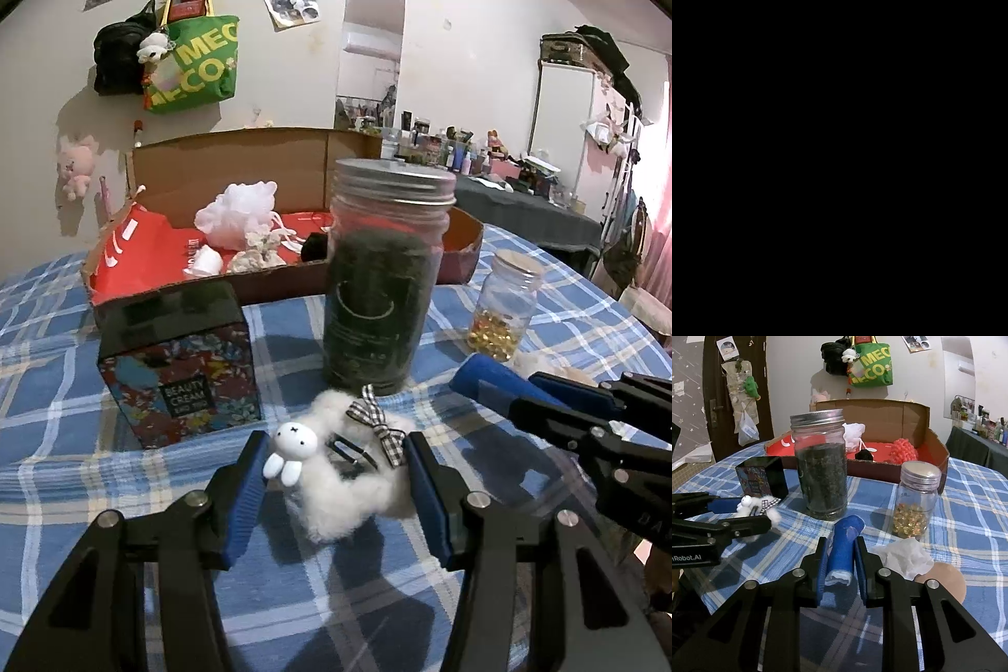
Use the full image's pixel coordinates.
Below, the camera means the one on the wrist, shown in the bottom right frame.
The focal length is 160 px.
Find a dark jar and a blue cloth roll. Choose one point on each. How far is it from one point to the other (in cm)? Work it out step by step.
Dark jar: pixel (822, 473), depth ≈ 16.1 cm
Blue cloth roll: pixel (845, 543), depth ≈ 11.1 cm
Offset in the image plane ≈ 6.2 cm
Depth offset = 16.1 − 11.1 = 5.0 cm
Straight-line distance = √(offset in the image plane² + depth offset²) = √(6.2² + 5.0²) = 8.0 cm
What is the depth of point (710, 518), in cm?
20.3
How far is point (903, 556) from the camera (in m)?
0.127
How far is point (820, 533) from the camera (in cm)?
18.0
